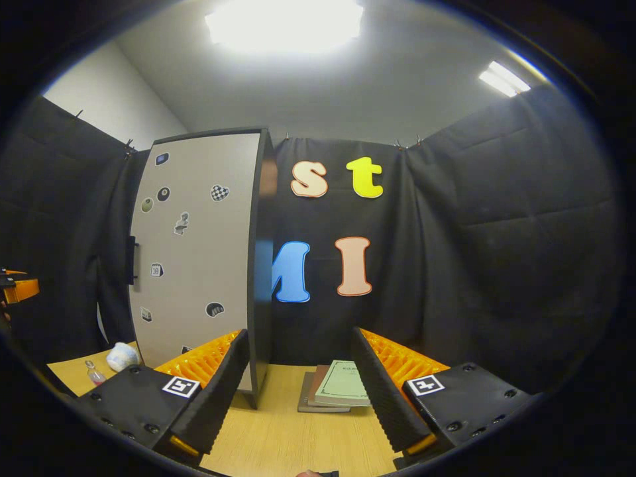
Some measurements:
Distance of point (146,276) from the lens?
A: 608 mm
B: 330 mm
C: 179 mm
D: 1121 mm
B
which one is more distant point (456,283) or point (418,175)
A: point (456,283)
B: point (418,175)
B
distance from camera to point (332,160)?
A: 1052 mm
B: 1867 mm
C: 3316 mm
A
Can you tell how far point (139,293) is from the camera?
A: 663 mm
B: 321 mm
B
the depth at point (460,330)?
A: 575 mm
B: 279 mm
A
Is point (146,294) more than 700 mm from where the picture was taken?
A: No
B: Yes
A
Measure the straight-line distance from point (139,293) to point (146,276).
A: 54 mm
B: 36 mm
A
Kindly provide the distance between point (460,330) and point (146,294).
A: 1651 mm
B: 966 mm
B
